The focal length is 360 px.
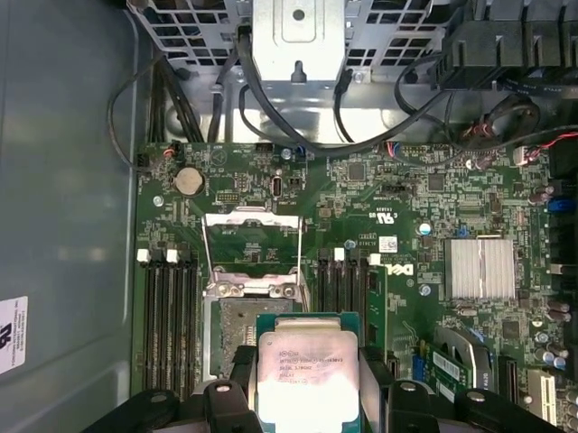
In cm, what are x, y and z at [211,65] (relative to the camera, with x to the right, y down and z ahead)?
(-5.8, -12.0, 27.6)

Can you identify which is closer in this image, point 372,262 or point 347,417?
point 347,417

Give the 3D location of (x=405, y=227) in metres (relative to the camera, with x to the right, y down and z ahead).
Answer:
(0.086, 0.005, 0.260)

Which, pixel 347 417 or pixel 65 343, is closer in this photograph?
pixel 347 417

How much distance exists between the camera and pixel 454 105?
0.895 ft

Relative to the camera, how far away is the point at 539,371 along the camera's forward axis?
24.7 cm

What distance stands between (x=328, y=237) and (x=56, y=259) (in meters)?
0.168

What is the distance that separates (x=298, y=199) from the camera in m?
0.263

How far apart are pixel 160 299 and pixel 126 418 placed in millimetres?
169

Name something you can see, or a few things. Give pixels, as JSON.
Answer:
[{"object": "cpu cover", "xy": [250, 217]}]

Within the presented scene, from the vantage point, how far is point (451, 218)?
0.260 m

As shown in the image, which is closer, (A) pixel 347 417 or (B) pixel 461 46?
(A) pixel 347 417

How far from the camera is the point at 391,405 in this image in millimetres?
99

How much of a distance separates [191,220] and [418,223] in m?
0.166

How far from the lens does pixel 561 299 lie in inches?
9.93

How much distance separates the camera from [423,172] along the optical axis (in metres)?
0.263

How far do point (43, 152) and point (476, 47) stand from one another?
22.6 centimetres

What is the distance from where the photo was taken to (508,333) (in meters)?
0.253
